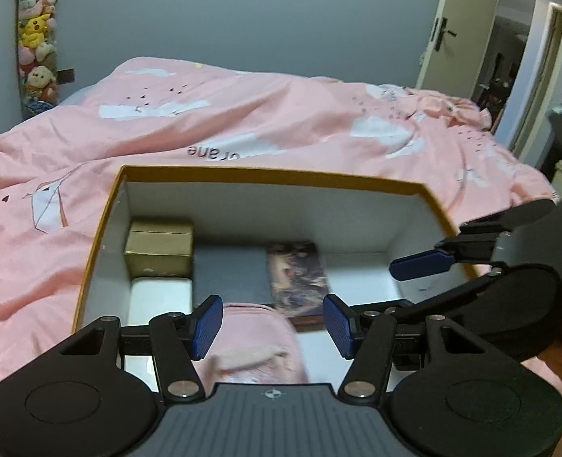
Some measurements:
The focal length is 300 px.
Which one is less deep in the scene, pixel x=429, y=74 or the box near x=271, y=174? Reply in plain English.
Between pixel x=429, y=74 and the box near x=271, y=174, the one more in the foreground is the box near x=271, y=174.
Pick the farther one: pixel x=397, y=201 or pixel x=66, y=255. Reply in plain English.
Of the two, pixel x=397, y=201 and pixel x=66, y=255, the farther is pixel x=397, y=201.
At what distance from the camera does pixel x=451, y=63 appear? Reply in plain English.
Pixel x=451, y=63 appears at a camera distance of 161.7 cm.
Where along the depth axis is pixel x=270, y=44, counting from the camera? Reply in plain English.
From the viewpoint of this photo, pixel x=270, y=44 is 157.0 cm away.
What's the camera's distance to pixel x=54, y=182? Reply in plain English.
The distance from the camera to pixel x=54, y=182 comes out to 29.8 cm.
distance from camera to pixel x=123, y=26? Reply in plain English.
Relative to the camera, pixel x=123, y=26 sits at a depth of 125.7 cm.
